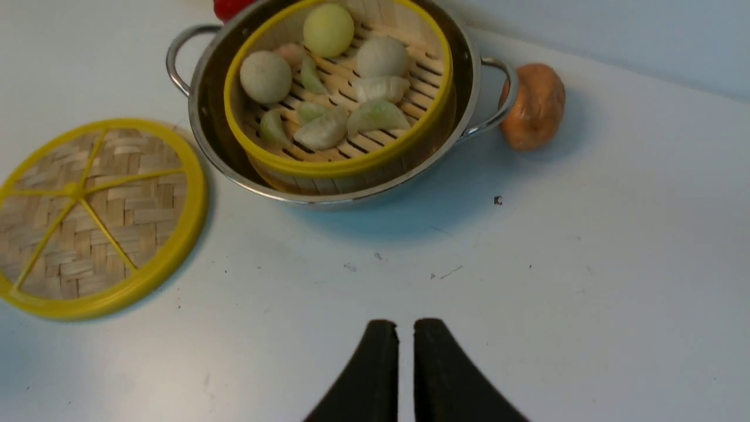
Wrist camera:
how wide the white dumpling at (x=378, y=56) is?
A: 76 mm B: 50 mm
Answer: B
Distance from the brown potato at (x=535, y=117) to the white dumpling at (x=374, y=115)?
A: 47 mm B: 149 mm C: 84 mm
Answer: B
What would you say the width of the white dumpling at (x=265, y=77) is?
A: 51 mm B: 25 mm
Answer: A
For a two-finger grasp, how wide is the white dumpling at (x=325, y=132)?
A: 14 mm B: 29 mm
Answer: B
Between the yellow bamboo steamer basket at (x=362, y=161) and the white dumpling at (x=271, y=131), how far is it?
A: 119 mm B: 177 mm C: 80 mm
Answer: A
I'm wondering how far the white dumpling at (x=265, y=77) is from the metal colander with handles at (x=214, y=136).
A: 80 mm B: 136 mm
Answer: A
